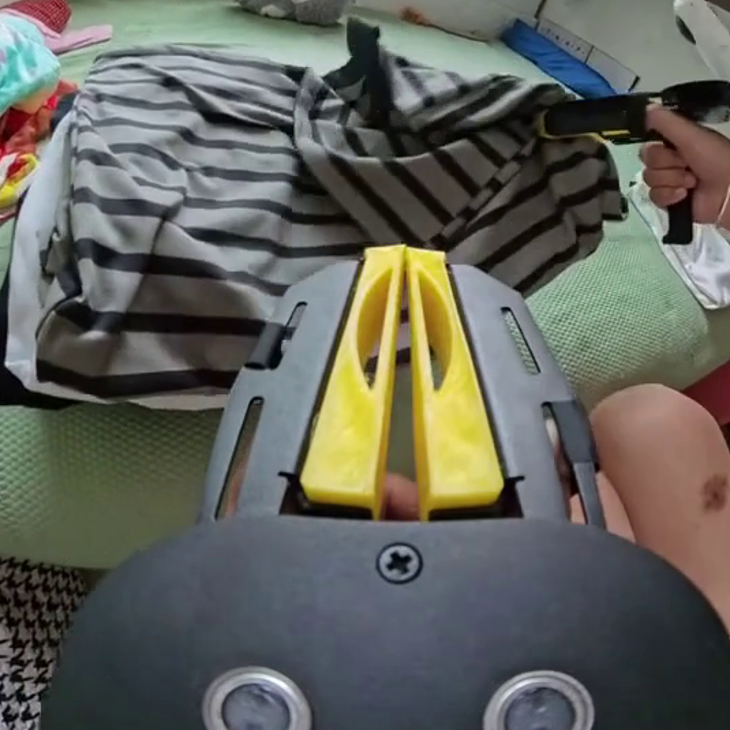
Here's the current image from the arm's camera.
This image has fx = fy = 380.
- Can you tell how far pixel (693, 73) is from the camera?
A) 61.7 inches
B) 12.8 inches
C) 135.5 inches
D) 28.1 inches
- D
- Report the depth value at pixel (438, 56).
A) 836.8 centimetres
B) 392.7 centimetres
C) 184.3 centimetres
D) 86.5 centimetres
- D
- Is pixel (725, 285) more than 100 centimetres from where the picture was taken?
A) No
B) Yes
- A
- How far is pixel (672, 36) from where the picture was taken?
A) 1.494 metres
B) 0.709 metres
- B
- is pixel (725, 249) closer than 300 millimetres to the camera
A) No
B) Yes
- A
